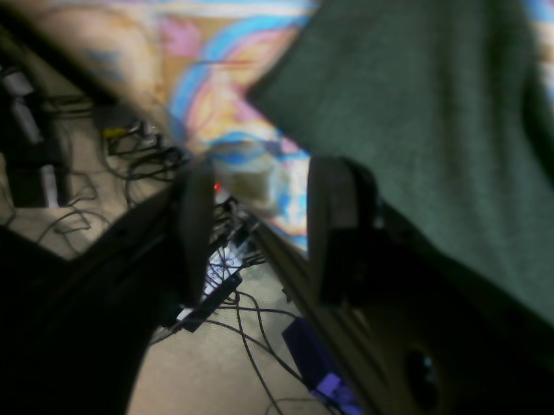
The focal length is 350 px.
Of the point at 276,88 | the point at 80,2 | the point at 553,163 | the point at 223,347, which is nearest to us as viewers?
the point at 80,2

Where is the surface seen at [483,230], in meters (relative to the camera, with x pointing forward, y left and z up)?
(0.181, -0.105, -0.012)

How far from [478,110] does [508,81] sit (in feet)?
0.061

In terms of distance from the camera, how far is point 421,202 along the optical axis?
162mm

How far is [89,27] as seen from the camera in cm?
10.1

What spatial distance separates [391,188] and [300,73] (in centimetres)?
6.5

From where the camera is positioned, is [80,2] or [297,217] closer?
[80,2]

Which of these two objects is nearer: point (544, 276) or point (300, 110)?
point (300, 110)

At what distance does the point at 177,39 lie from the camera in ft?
0.355

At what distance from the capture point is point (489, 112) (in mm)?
157

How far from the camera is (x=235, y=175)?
0.127 meters

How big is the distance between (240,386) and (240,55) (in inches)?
46.66

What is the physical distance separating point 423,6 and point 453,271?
0.362 ft

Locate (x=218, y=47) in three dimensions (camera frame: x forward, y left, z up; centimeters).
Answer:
(11.2, 1.9, 5.2)

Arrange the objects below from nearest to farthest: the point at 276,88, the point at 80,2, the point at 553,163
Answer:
the point at 80,2 → the point at 276,88 → the point at 553,163

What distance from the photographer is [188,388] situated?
1.066 meters

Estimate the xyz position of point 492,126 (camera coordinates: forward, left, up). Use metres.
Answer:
(0.161, -0.098, 0.037)

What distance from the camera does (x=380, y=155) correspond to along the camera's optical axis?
14.8 cm

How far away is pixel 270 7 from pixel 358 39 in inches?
1.39

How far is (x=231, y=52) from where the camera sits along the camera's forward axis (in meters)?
0.114

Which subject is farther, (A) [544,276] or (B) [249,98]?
(A) [544,276]

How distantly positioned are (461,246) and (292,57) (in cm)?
12.8

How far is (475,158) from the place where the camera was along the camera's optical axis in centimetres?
16.3
